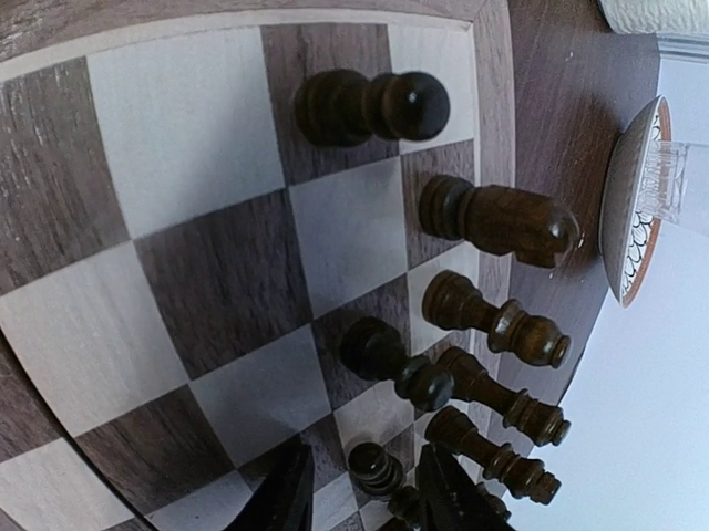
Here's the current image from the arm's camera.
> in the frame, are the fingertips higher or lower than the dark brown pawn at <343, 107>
lower
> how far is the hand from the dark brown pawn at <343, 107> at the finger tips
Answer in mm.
87
